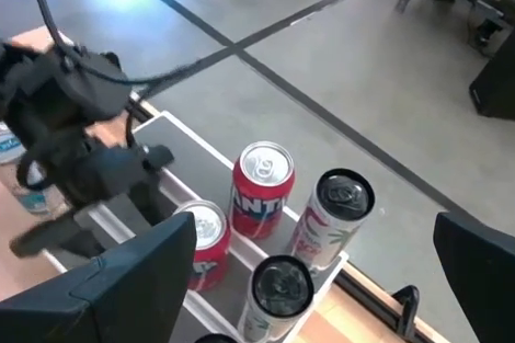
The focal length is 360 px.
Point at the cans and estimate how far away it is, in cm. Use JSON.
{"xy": [263, 190], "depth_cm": 35.2}
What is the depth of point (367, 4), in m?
2.730
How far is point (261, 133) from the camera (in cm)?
180.2
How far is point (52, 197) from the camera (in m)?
0.511
